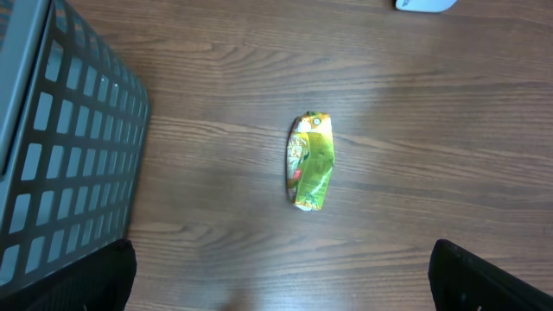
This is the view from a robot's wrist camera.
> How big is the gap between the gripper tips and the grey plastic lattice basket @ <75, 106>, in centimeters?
Around 22.6 cm
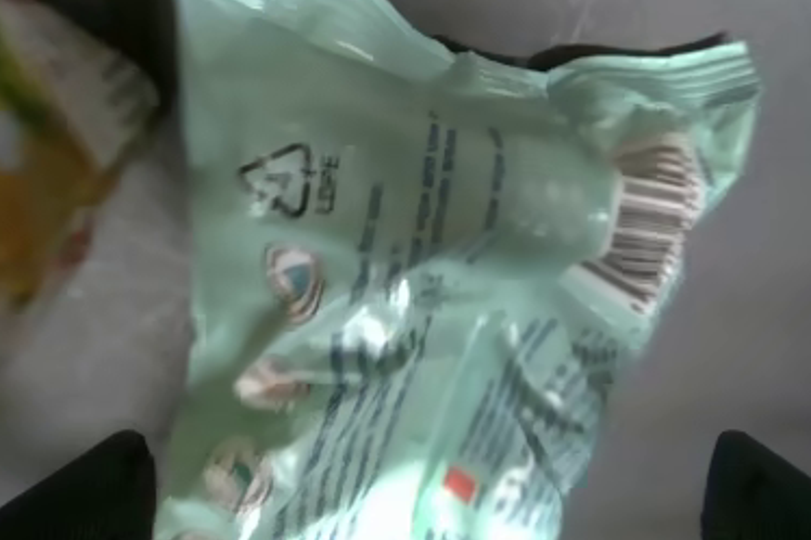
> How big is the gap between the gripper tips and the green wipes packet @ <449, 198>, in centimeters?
Around 3.7 cm
